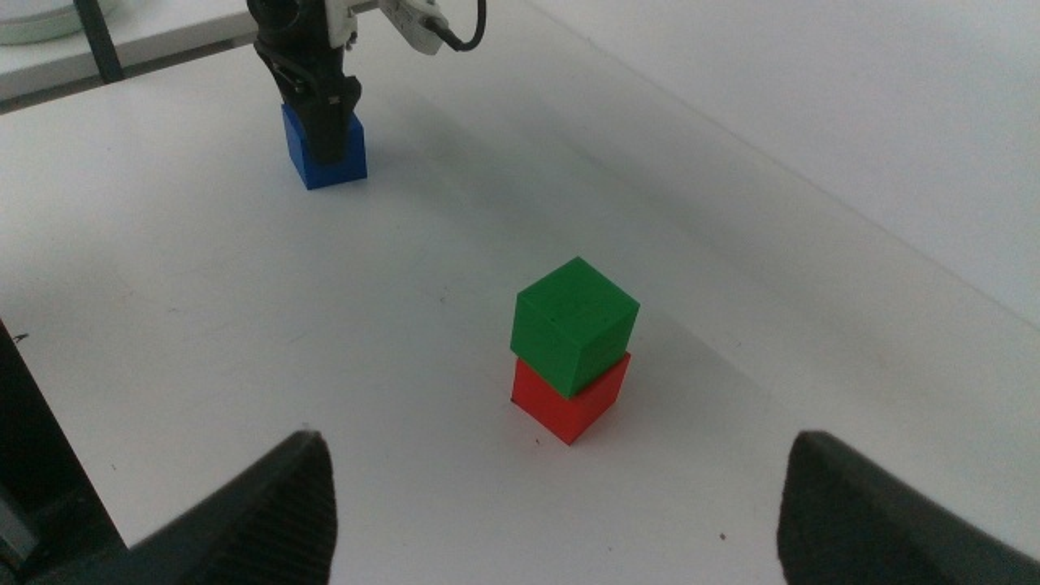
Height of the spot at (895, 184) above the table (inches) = 2
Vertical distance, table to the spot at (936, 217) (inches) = 2
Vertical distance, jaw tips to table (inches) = 11
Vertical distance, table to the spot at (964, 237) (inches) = 2
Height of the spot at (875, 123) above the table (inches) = 4
